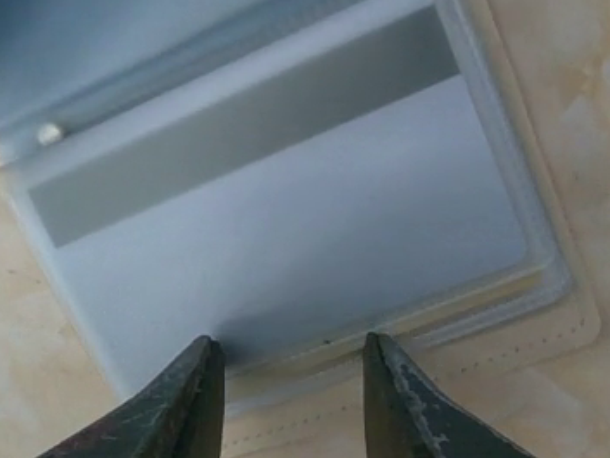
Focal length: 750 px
Tell me how far into the scene the surface at (x=135, y=341) sits, measured from the camera.
Answer: That's 15.2 cm.
Depth-wise, which is further back, the surface at (x=185, y=71) or the surface at (x=14, y=389)?
Answer: It would be the surface at (x=14, y=389).
Checking: how far is the surface at (x=258, y=360) from my camera right now?
Answer: Approximately 15.0 cm.
Tell me how far into the scene the surface at (x=562, y=196) sits, measured from the camera.
Answer: The camera is 15.0 cm from the surface at (x=562, y=196).
